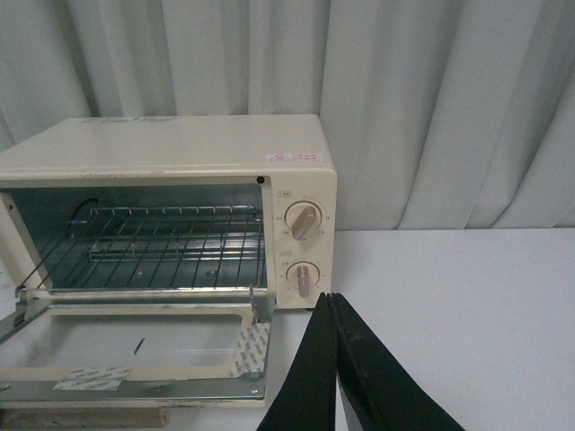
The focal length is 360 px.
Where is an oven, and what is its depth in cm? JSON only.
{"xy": [124, 259], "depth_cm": 48.4}
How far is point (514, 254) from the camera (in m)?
0.541
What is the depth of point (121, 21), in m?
0.431
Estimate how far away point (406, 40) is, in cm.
44.9
